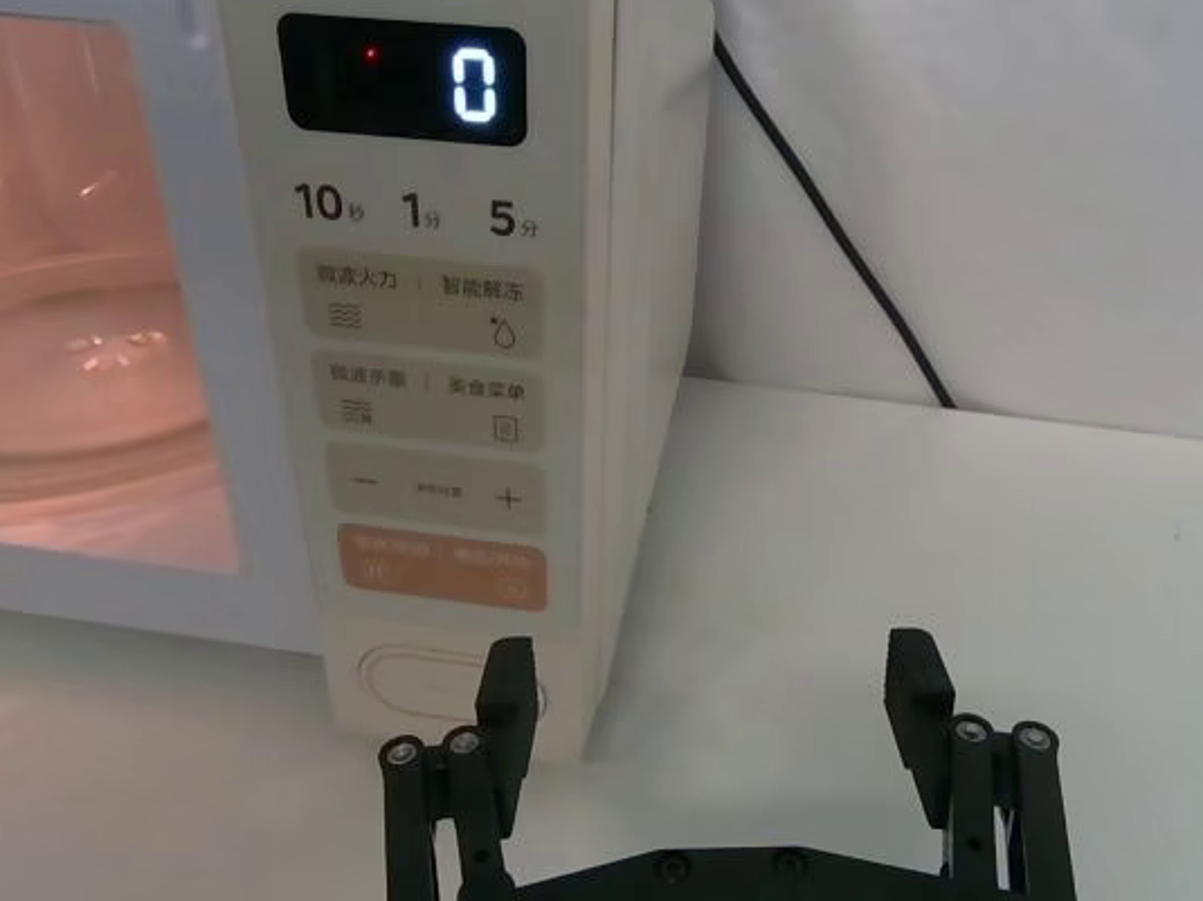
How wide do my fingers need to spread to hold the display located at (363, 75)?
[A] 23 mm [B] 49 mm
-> [A] 23 mm
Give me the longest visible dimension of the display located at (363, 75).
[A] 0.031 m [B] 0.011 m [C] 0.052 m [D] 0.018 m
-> [C] 0.052 m
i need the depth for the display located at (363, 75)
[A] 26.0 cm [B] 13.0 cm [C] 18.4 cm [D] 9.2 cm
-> [C] 18.4 cm
